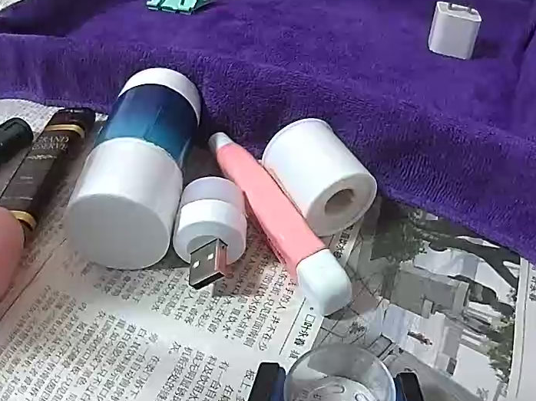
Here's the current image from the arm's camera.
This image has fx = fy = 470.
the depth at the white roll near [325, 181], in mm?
145
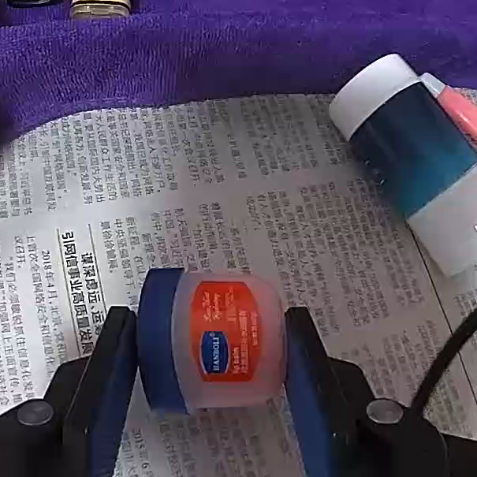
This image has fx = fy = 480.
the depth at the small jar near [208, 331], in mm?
107
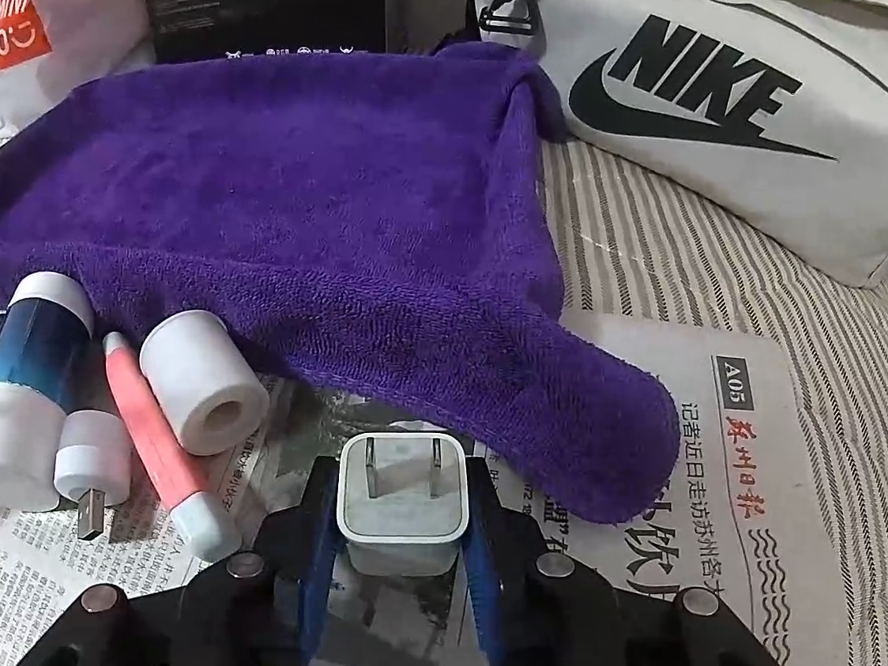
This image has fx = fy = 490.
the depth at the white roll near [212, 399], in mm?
115
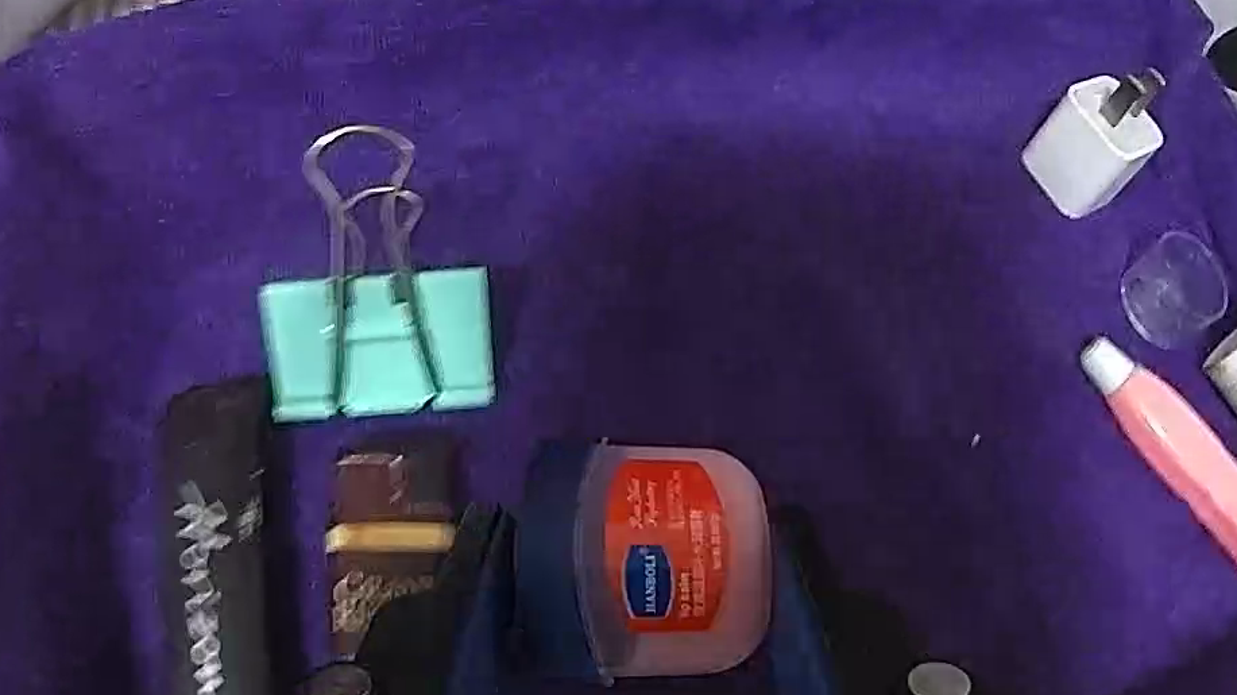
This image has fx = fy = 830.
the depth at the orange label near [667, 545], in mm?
107
